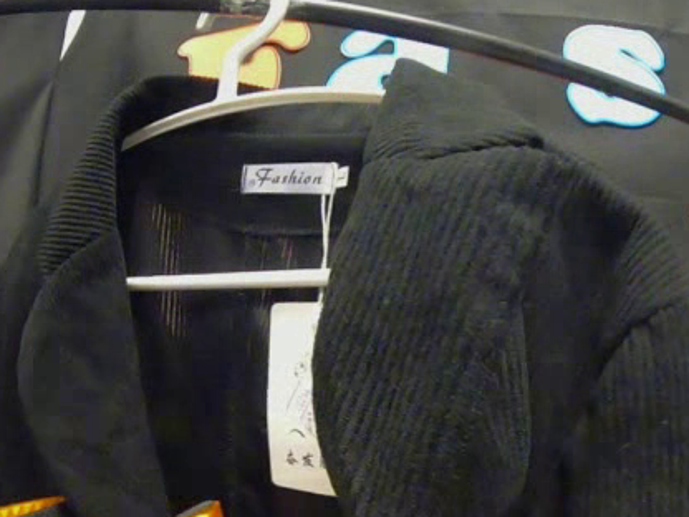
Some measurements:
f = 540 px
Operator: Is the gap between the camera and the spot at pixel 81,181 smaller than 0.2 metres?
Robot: No.
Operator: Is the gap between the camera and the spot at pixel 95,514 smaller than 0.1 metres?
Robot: No.
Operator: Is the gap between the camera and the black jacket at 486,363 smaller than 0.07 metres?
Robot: No.
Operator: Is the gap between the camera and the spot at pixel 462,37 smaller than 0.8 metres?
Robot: Yes.
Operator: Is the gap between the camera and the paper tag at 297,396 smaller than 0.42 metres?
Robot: Yes.
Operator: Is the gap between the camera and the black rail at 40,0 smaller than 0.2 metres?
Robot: No.
